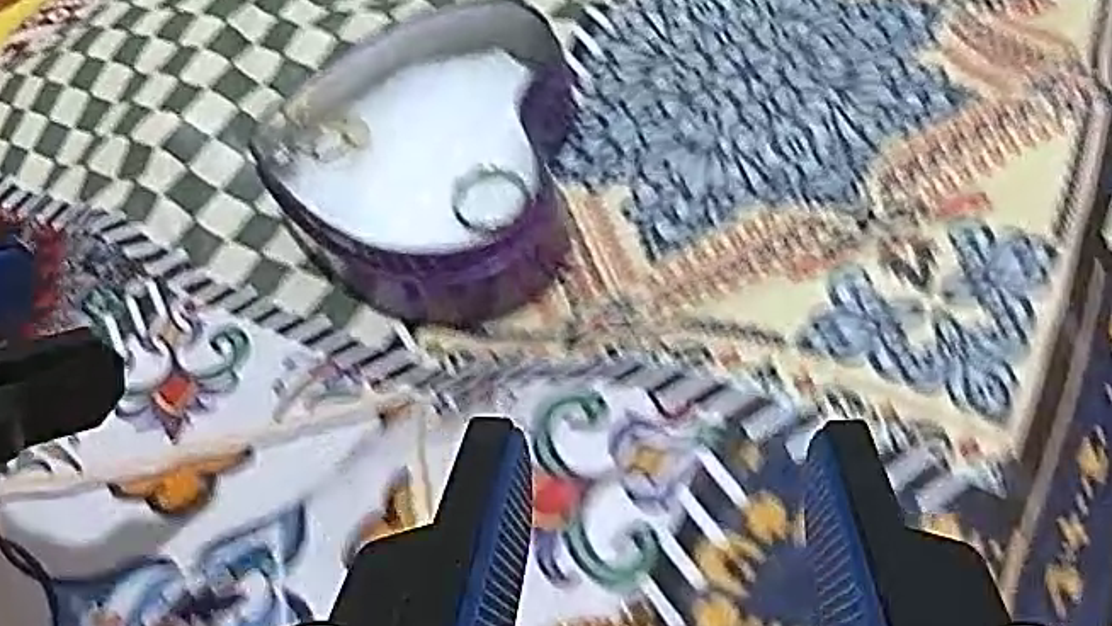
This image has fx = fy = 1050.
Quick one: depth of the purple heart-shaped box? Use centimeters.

Roughly 28 cm

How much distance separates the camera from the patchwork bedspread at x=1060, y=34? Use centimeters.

Roughly 31 cm

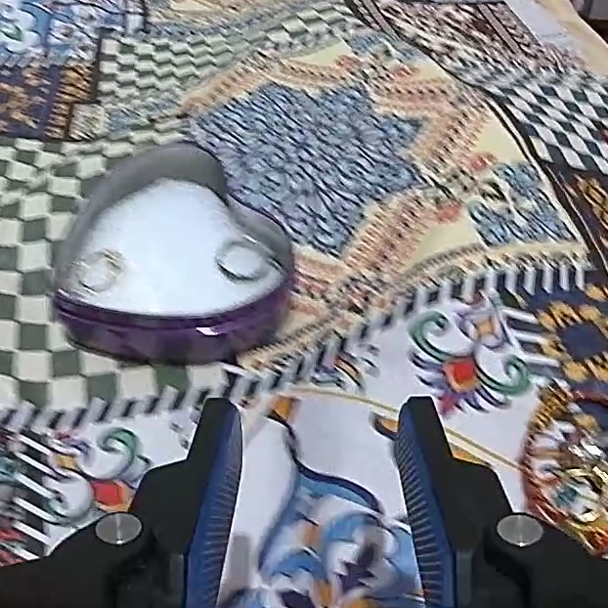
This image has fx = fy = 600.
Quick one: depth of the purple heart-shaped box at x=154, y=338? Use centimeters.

Roughly 23 cm

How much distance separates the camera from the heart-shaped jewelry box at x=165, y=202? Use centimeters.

Roughly 27 cm

